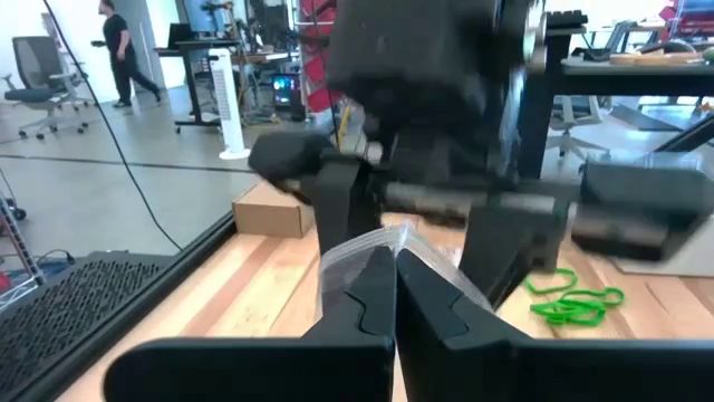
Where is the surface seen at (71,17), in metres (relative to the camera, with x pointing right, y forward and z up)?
(-3.465, 4.301, 2.250)

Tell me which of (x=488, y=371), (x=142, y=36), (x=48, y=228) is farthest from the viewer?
(x=142, y=36)

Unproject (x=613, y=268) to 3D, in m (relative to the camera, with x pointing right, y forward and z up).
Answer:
(0.313, 0.441, -0.079)

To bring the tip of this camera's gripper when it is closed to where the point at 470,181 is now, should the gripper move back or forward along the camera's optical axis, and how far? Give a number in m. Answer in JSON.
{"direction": "forward", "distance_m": 0.042}

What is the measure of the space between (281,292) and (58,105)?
17.560ft

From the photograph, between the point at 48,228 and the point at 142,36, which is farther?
the point at 142,36

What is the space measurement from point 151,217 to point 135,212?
15.2cm

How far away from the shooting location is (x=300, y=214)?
1.690 feet

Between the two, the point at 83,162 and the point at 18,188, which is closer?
the point at 18,188

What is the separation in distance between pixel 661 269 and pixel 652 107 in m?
4.037

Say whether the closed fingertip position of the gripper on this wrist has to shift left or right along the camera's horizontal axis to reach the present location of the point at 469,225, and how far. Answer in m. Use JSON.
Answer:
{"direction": "right", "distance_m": 0.032}

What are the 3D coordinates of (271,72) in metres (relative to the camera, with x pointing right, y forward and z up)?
(-1.101, 4.496, 1.651)

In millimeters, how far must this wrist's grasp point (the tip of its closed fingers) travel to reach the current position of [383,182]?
68

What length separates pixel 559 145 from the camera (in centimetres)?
300.9

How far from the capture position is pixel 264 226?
53.1 centimetres

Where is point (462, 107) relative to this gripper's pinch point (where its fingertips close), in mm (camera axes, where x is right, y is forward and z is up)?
(27, 19, 54)

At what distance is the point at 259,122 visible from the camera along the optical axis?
425.6cm

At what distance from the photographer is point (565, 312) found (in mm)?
365

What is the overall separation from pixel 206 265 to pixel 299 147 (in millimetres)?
362

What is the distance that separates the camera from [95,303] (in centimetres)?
63.4

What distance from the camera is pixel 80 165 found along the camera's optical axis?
127.16 inches

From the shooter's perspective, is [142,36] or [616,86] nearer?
[616,86]

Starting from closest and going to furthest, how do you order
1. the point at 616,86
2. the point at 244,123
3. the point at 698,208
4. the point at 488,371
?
the point at 488,371 < the point at 698,208 < the point at 616,86 < the point at 244,123

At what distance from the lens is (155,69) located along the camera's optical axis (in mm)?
4723

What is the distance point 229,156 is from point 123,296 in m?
2.838

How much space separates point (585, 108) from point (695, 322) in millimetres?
2898

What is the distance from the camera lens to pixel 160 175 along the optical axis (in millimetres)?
2935
